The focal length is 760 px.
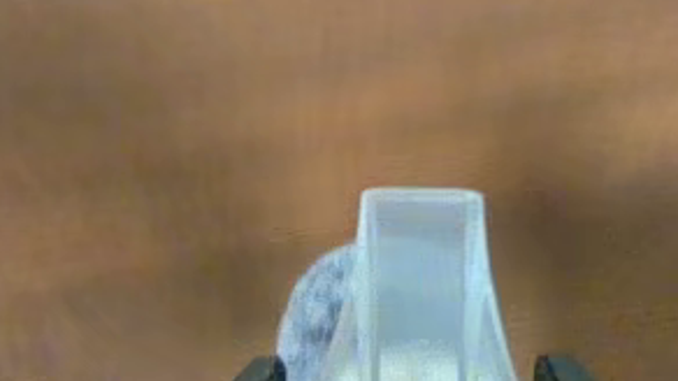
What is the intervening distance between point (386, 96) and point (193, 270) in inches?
4.26

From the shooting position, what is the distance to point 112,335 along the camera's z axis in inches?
12.59

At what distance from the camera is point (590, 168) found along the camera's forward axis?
314mm

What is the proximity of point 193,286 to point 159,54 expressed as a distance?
102 mm

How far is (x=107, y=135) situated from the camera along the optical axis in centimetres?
33.3

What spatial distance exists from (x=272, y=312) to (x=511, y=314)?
0.097 metres

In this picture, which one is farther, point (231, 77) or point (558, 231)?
point (231, 77)

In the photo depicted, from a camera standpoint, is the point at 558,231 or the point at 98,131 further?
the point at 98,131

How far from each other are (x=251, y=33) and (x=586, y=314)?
187mm

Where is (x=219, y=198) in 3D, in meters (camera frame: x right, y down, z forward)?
(-0.049, 0.003, 0.325)

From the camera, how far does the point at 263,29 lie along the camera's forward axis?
0.336 m

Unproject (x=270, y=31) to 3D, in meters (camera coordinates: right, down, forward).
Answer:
(-0.030, -0.071, 0.335)

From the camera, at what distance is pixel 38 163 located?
0.334 meters

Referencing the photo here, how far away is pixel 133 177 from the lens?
330 mm

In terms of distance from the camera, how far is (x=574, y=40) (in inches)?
12.75

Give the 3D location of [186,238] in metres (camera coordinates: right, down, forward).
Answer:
(-0.062, 0.019, 0.324)

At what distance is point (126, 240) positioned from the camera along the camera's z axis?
32.5 centimetres

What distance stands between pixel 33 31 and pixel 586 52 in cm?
24.5

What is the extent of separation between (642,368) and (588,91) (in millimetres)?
118

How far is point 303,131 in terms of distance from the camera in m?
0.327
